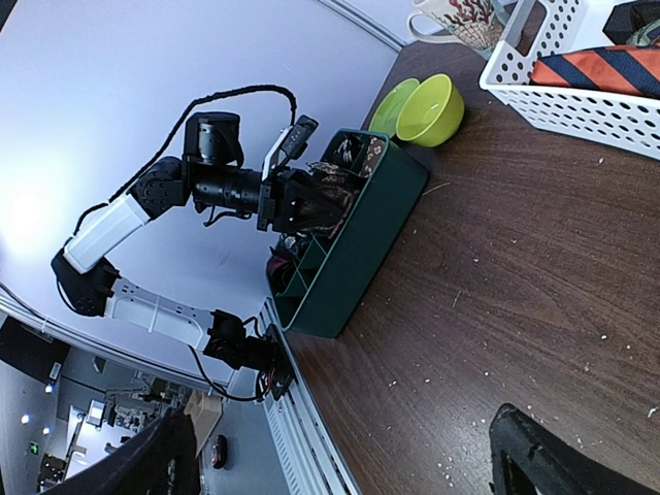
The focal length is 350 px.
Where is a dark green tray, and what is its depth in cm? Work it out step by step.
Location: (335, 270)
Edges: (285, 330), (390, 142)
Size in pixels = √((390 − 285)² + (330 − 142)²) = 215 px
Real size ≈ 29.0 cm
Distance from the camera = focal length × real size / size in pixels = 350 × 29.0 / 215 = 47.2 cm
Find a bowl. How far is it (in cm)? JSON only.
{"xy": [438, 119], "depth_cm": 40.4}
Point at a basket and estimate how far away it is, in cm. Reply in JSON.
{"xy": [622, 121], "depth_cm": 18.0}
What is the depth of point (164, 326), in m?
0.551
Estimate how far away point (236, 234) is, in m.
0.802
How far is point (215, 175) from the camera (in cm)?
43.4
